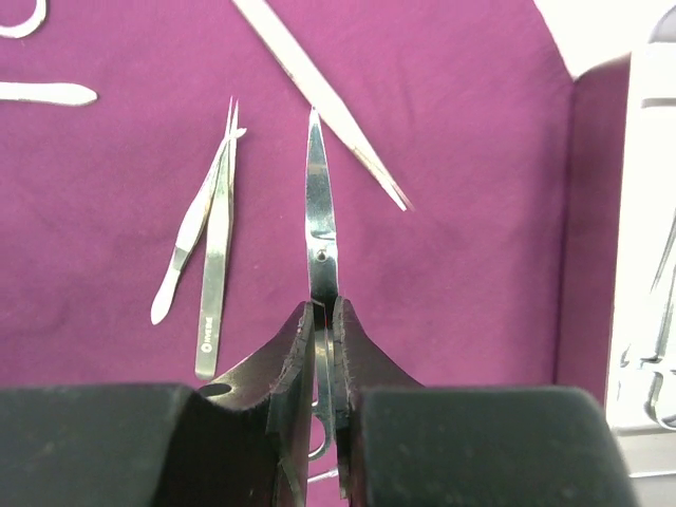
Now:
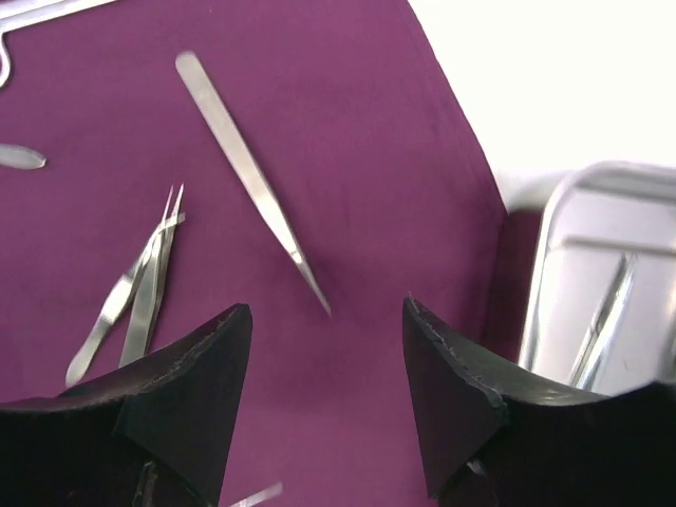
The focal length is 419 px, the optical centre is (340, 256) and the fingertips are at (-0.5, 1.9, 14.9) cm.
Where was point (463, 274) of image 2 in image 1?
[536, 154]
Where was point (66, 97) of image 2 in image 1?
[104, 26]
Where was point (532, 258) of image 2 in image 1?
[623, 117]
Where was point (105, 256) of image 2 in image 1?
[170, 185]
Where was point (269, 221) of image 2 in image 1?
[334, 126]
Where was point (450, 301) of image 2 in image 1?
[526, 187]
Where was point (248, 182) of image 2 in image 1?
[306, 85]
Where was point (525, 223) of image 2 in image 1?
[604, 81]
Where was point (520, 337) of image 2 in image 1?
[617, 214]
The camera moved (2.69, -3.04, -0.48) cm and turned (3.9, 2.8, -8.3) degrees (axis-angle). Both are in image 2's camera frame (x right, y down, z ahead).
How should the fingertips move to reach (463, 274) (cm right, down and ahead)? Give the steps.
In image 1: (536, 154)
Lens distortion: small
Without the rotation = (536, 154) rotated by (-3.9, -2.8, 8.3) degrees = (520, 212)
Shift in y = 212 - 274 = -62 px
Pixels from centre = 212 - 256 = -44 px
Depth = (focal length * move down - pixels from centre * move ahead) / shift = (419 * (-3.04) - (-44) * (-0.48)) / (-62) = (-1273.76 - 21.12) / (-62) = -1294.88 / (-62) = 20.9 cm
Right of the camera = (x - centre x) * depth / focal length = (463 - 340) * 20.9 / 419 = 6.1 cm
Down from the camera = (y - centre y) * depth / focal length = (274 - 256) * 20.9 / 419 = 0.9 cm
From the fingertips = (right, down, depth) - fingertips = (6.1, 0.9, 20.9) - (-0.5, 1.9, 14.9) = (6.6, -1.0, 6.0) cm
Would the fingertips close on that exact spot? no
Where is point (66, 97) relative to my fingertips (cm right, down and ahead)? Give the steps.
In image 1: (104, 26)
Lens distortion: small
Without the rotation = (104, 26) rotated by (-3.9, -2.8, 8.3) degrees = (120, 24)
Shift in y = 24 - 97 = -73 px
Pixels from centre = 24 - 256 = -232 px
Depth = (focal length * move down - pixels from centre * move ahead) / shift = (419 * (-3.04) - (-232) * (-0.48)) / (-73) = (-1273.76 - 111.36) / (-73) = -1385.12 / (-73) = 19.0 cm
Right of the camera: about -12.7 cm
Down from the camera: about -7.3 cm
From the fingertips = (right, down, depth) - fingertips = (-12.7, -7.3, 19.0) - (-0.5, 1.9, 14.9) = (-12.2, -9.2, 4.1) cm
Would the fingertips close on that exact spot? no
